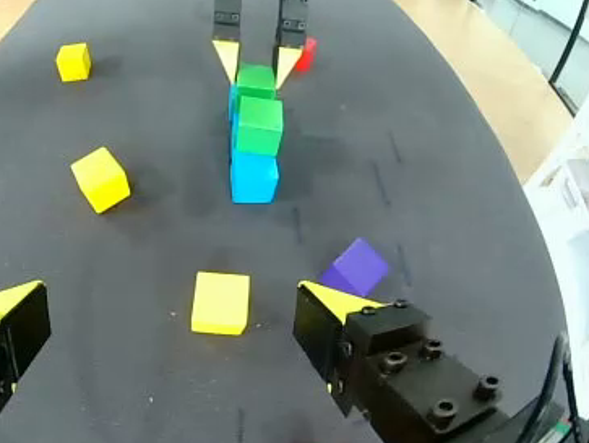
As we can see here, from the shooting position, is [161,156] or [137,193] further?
[161,156]

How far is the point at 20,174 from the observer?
21.8 centimetres

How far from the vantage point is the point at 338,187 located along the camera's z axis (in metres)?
0.286

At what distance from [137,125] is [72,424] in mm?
250

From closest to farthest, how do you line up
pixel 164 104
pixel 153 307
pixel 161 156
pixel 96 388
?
pixel 96 388 < pixel 153 307 < pixel 161 156 < pixel 164 104

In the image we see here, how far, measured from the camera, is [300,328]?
0.113 m

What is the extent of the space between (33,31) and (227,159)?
0.372 m

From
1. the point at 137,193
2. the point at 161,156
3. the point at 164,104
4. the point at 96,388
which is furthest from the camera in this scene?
the point at 164,104

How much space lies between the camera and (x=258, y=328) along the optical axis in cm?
21.2

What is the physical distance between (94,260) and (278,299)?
0.418 ft

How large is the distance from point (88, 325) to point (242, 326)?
0.099 metres

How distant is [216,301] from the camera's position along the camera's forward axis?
0.605 ft

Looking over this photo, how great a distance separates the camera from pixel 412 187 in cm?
30.6

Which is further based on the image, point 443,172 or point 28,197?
point 443,172

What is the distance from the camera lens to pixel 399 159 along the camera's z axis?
320mm

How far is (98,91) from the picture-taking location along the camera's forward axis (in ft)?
0.934

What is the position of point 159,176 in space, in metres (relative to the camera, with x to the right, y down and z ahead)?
(-0.105, -0.035, 0.252)

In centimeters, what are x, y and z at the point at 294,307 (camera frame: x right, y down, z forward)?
(0.2, 5.7, 22.5)

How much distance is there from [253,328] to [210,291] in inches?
1.78

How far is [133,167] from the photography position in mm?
250

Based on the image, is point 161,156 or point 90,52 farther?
point 90,52

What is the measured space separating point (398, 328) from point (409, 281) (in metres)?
0.190

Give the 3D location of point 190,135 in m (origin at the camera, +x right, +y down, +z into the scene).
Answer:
(-0.089, -0.074, 0.280)
